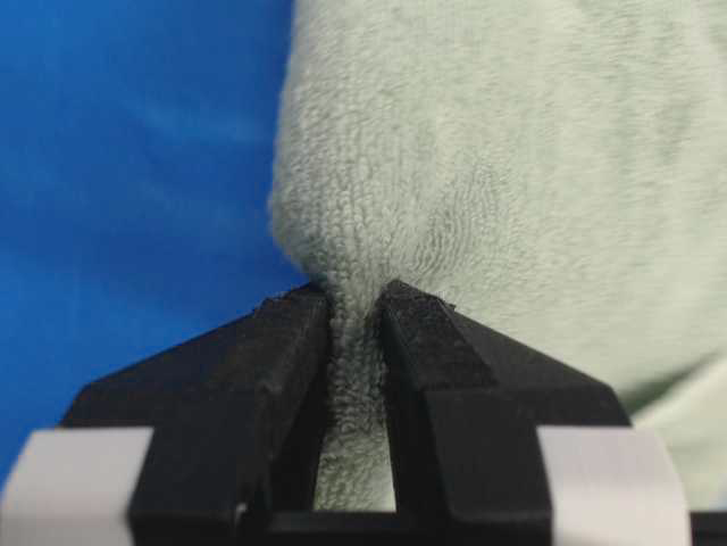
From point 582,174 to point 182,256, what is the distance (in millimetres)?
165

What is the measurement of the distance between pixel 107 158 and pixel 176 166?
29 mm

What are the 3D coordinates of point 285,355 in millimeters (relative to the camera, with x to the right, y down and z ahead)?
(-10, 13, 108)

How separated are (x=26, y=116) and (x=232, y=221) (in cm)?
9.5

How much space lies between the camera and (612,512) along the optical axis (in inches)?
2.80

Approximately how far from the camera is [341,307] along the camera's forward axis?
0.457 ft

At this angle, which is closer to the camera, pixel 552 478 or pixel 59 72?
pixel 552 478

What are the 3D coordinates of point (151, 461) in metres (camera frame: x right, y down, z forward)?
(-0.021, 0.021, 0.077)

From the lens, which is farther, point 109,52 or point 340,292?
point 109,52

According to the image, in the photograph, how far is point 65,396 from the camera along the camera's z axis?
315mm

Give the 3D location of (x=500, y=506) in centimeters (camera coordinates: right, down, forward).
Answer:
(1.6, 2.5, 7.5)

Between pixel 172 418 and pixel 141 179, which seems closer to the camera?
pixel 172 418

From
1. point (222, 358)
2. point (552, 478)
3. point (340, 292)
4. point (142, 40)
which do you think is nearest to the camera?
point (552, 478)

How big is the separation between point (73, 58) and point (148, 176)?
57mm

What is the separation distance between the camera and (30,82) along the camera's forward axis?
0.299m

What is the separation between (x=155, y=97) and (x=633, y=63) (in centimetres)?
18.9

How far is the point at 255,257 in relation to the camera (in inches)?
12.20

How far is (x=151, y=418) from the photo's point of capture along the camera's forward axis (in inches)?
3.40

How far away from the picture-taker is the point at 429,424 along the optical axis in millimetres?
91

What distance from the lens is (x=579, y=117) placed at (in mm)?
266

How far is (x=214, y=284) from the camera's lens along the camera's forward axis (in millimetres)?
309

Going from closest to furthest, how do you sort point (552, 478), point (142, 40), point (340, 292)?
point (552, 478) < point (340, 292) < point (142, 40)

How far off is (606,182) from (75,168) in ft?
0.703
